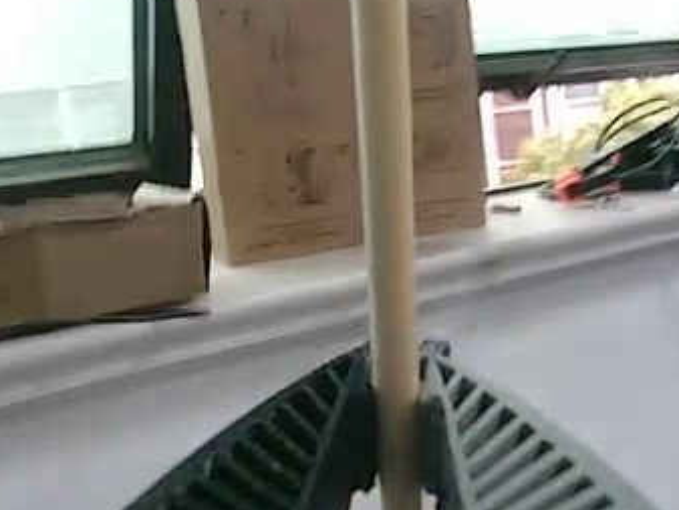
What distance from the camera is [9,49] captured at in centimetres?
80.6

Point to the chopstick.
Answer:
(375, 47)

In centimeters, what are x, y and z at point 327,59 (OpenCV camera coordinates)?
(-0.8, -12.4, 57.5)

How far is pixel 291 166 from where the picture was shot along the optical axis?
1.899 feet

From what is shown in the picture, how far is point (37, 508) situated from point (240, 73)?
0.877 feet

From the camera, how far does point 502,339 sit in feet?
2.065

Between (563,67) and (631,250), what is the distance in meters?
0.628

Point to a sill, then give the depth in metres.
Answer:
(73,351), 0.452 metres

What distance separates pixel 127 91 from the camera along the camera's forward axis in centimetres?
86.2

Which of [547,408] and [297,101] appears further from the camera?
[547,408]

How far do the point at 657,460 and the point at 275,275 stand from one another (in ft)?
1.238

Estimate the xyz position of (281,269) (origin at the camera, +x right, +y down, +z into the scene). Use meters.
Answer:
(-0.035, 0.009, 0.559)

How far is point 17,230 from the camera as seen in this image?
17.11 inches

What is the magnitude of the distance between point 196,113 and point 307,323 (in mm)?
157

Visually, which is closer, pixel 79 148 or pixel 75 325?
pixel 75 325

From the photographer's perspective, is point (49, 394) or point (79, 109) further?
point (79, 109)

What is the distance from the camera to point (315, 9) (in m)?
0.567

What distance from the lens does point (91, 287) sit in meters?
0.453

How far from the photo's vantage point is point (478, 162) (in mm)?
631
